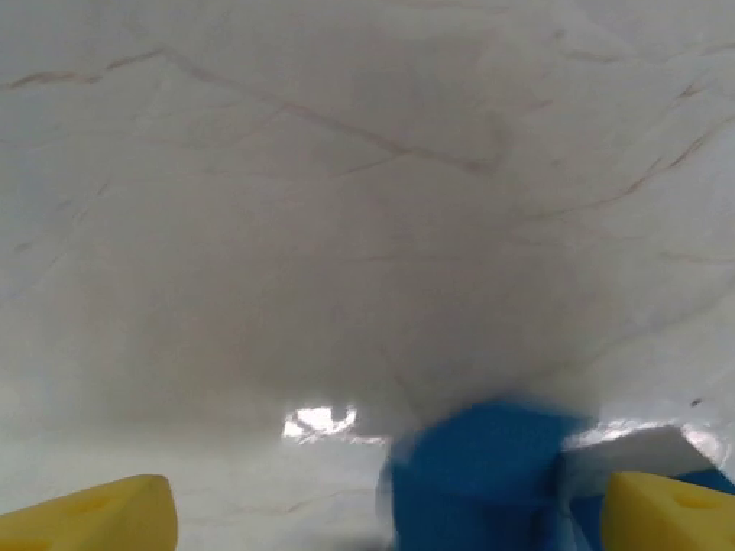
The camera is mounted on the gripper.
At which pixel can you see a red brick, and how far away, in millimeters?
no red brick in this image
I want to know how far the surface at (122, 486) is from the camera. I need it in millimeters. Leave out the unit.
84
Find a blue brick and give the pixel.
(485, 506)
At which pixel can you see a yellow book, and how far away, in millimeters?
can't see any yellow book
